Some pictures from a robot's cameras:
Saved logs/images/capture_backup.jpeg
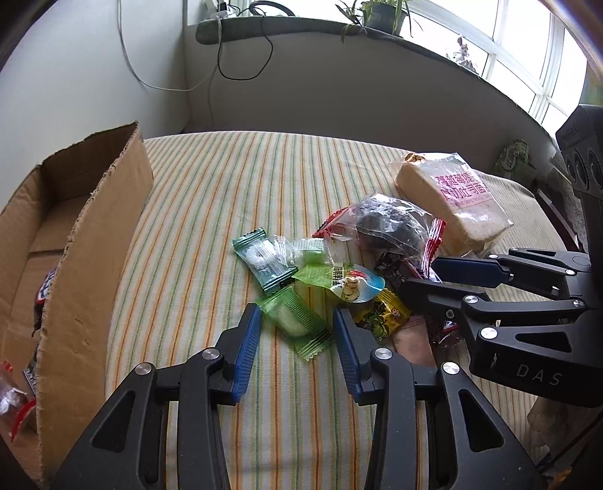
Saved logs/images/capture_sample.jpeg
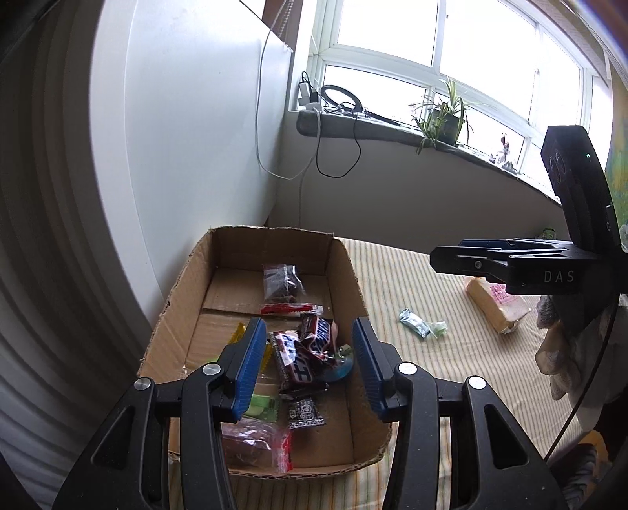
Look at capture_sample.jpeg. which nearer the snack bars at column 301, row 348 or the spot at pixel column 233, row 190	The snack bars at column 301, row 348.
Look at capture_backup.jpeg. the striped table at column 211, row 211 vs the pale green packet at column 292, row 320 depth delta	49 mm.
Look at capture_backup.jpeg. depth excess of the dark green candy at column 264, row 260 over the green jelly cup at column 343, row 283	21 mm.
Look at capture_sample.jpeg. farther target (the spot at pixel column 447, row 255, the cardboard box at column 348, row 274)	The cardboard box at column 348, row 274.
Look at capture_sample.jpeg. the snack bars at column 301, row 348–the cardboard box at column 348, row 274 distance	94 mm.
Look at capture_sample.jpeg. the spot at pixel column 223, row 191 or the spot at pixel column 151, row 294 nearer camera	The spot at pixel column 151, row 294.
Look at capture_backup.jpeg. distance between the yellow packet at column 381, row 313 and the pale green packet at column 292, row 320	48 mm.
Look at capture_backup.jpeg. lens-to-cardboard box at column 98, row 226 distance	90 mm.
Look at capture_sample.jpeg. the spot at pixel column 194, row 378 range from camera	68 mm.
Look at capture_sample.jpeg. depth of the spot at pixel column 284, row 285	255 mm.
